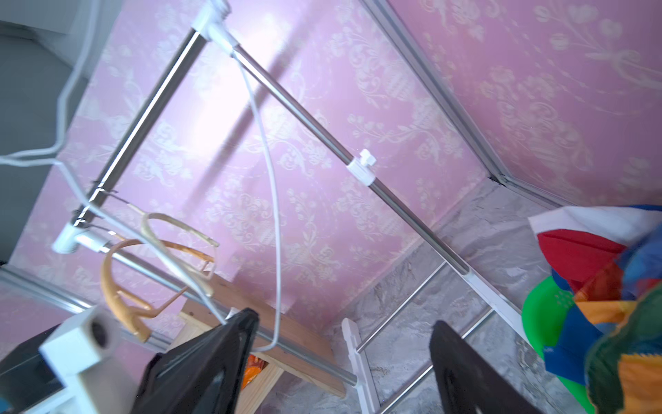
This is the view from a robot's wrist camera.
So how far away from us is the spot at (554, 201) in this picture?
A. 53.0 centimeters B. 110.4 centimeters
A. 53.0 centimeters

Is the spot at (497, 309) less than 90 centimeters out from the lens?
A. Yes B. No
A. Yes

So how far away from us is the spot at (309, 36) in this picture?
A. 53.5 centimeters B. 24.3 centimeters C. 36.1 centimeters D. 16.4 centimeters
A. 53.5 centimeters

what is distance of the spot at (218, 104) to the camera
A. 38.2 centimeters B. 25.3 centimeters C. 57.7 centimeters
C. 57.7 centimeters

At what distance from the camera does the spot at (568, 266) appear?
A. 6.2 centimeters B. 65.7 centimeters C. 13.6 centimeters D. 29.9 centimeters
D. 29.9 centimeters

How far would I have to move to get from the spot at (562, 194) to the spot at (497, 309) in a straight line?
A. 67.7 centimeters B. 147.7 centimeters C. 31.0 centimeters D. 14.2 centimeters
C. 31.0 centimeters

